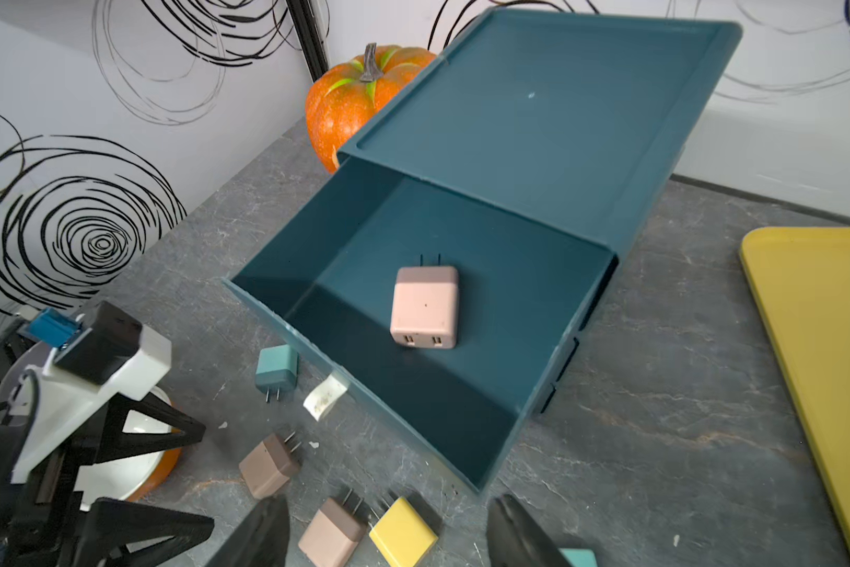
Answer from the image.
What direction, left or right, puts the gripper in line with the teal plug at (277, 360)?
Left, as far as I can tell.
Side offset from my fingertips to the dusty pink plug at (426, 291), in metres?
Just about 0.024 m to the right.
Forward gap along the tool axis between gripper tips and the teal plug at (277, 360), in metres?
Roughly 0.277 m ahead of the tips.
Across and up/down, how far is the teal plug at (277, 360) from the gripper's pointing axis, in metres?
Go 0.129 m to the left and 0.140 m down.
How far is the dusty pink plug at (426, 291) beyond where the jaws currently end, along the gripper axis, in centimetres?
The dusty pink plug at (426, 291): 14.3 cm.
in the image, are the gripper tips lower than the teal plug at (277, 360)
Yes.
